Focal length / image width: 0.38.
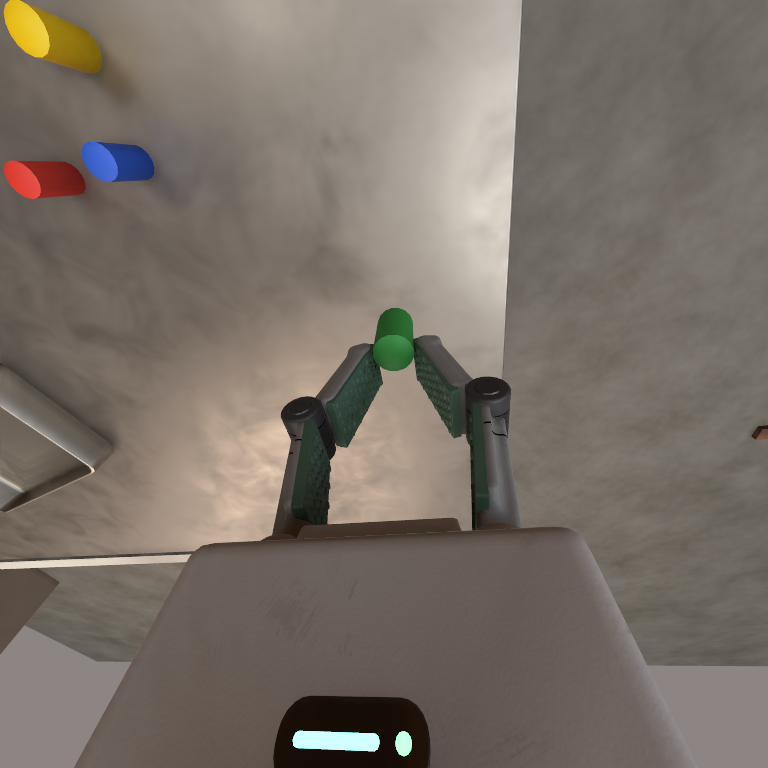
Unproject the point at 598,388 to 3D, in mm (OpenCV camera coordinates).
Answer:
(845, 18, 1244)

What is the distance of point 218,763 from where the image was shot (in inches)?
1.53

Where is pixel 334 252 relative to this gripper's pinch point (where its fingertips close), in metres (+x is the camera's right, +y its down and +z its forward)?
(-0.044, -0.094, 0.085)

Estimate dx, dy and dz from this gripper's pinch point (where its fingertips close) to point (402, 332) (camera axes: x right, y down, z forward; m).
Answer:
(0.002, -0.017, -0.008)

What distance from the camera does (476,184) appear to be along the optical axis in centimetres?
21.4

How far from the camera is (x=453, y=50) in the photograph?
7.02 inches

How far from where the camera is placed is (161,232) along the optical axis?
24.0cm

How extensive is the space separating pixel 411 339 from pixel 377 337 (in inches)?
0.65

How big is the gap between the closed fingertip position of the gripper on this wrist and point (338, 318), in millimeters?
133

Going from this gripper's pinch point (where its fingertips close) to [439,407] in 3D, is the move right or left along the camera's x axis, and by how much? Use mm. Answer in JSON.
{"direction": "right", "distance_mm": 18}

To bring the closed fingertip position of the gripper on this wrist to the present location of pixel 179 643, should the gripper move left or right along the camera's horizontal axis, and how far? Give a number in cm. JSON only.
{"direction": "left", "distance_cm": 3.9}

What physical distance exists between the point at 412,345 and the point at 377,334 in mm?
19

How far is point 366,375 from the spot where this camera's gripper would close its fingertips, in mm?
17

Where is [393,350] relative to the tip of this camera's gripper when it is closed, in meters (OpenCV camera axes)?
(-0.002, -0.009, -0.010)

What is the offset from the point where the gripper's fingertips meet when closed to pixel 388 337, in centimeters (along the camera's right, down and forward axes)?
(-0.4, -1.5, -1.2)

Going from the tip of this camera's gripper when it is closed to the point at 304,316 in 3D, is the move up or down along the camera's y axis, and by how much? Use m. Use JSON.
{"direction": "up", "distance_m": 0.051}

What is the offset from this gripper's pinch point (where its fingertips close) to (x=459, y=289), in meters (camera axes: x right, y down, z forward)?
(0.054, -0.069, 0.096)

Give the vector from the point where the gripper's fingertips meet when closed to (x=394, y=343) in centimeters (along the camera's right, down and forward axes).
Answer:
(-0.1, -1.2, -1.2)

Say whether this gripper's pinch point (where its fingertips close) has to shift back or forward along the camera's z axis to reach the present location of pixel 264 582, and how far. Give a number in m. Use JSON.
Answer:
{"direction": "back", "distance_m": 0.102}

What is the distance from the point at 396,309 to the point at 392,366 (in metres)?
0.037
